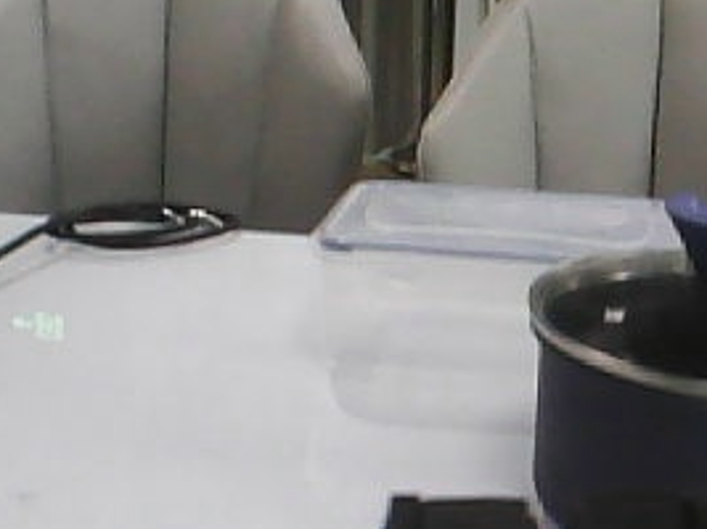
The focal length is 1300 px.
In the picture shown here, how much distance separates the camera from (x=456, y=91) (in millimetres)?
1307

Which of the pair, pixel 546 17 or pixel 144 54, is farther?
pixel 144 54

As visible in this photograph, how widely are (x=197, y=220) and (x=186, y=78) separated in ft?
2.29

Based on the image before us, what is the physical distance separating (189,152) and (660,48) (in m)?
0.60

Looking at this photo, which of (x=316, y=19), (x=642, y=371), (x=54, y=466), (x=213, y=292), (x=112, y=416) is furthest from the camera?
(x=316, y=19)

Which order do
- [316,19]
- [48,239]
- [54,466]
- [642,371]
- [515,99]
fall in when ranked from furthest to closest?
[316,19] → [515,99] → [48,239] → [54,466] → [642,371]

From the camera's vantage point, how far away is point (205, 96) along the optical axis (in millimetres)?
1613

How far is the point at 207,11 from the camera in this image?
63.05 inches

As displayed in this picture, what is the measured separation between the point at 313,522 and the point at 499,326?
25.2cm

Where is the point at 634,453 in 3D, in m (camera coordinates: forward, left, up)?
(0.509, -0.111, -0.075)

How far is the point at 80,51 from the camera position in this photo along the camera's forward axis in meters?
1.61

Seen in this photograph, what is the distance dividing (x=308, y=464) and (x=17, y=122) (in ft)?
3.44

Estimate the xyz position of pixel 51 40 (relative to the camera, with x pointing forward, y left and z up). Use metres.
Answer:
(1.606, 0.352, 0.265)

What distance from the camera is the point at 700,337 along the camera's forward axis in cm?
51.4

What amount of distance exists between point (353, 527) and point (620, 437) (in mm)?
127

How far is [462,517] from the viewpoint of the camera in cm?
11.1

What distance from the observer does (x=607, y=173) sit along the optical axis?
136.4cm

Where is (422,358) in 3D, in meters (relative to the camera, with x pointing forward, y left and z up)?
(0.743, -0.039, -0.054)

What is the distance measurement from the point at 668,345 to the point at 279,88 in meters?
1.09

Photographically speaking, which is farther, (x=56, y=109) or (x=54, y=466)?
(x=56, y=109)

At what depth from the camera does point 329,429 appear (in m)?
0.66

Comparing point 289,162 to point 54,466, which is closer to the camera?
point 54,466

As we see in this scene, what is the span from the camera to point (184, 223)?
953 mm
